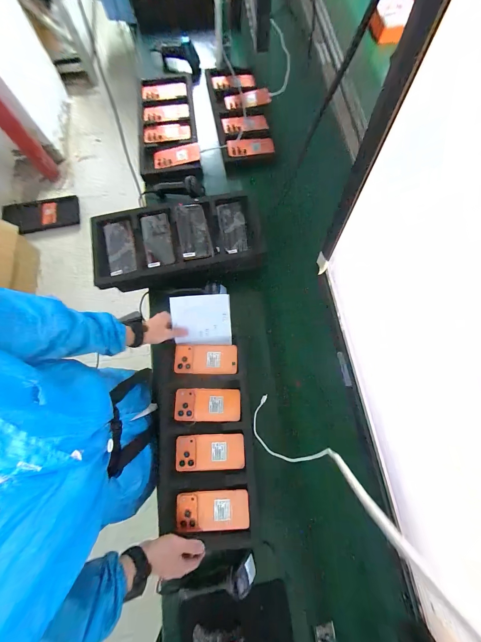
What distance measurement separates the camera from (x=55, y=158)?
5.816 ft

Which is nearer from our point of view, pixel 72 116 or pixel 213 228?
pixel 213 228

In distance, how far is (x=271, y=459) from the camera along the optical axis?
55.7 cm

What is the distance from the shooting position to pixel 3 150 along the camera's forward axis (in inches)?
57.00

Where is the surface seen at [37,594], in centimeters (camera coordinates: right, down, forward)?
(-20.2, 27.2, 23.7)

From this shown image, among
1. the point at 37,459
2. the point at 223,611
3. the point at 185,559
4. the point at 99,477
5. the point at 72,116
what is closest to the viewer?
the point at 37,459

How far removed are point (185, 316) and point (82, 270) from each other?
157.8 centimetres

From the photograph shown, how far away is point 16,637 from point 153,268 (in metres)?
0.631

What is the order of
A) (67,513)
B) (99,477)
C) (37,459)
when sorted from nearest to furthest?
(37,459)
(67,513)
(99,477)

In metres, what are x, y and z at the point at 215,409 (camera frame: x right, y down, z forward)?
(-0.062, 0.222, 0.597)

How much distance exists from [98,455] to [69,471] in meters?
0.071

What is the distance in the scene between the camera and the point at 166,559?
467mm

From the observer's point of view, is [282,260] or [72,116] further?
[72,116]

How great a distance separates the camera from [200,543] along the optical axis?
50.3 cm

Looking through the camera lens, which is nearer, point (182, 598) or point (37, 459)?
point (37, 459)

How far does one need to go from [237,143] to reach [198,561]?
4.024ft

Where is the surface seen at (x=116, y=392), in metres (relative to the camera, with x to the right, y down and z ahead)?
(-0.270, 0.155, 0.517)

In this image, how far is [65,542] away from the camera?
11.07 inches

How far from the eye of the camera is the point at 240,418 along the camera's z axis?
1.937ft

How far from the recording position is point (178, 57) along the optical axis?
106.5cm

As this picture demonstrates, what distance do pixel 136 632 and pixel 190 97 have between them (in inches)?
104.54

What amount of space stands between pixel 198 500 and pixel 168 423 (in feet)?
0.605

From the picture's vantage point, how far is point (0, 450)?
7.70 inches
